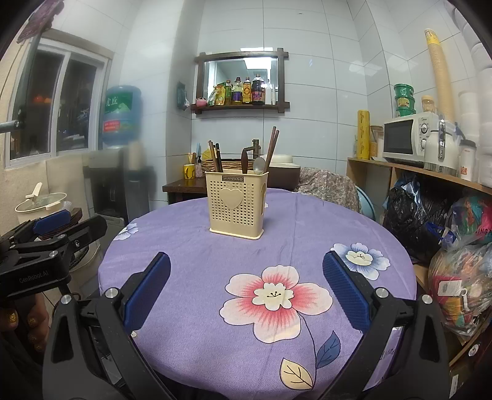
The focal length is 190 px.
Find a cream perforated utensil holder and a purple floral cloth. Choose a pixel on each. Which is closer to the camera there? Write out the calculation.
Cream perforated utensil holder: pixel (236, 195), depth ≈ 42.7 cm
Purple floral cloth: pixel (246, 318), depth ≈ 21.6 cm
Comparison: 21.6 < 42.7
Answer: purple floral cloth
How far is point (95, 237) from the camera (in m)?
0.113
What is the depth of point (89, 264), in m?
0.894
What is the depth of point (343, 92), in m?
1.219
